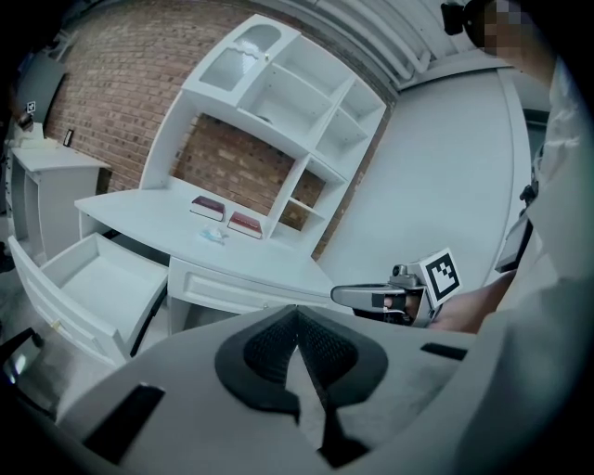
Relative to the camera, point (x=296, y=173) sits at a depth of 28 inches.
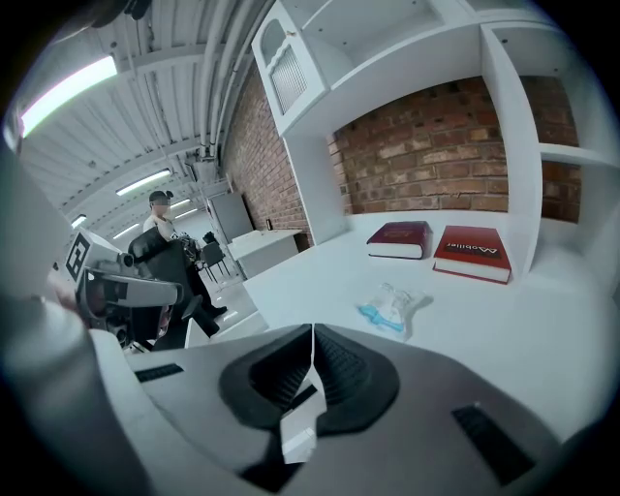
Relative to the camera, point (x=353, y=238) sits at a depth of 25 inches.
